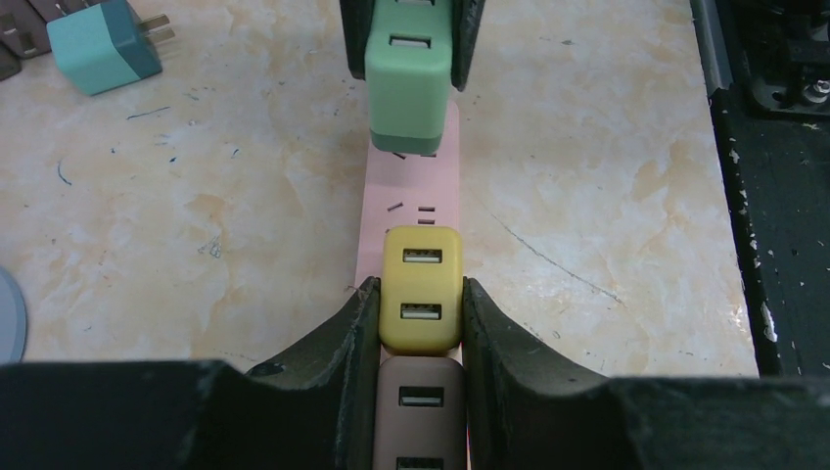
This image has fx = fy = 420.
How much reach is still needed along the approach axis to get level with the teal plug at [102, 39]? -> 5.9 inches.
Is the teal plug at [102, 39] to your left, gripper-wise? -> Yep.
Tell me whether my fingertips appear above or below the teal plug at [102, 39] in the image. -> Below.
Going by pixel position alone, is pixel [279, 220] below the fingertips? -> Nope.
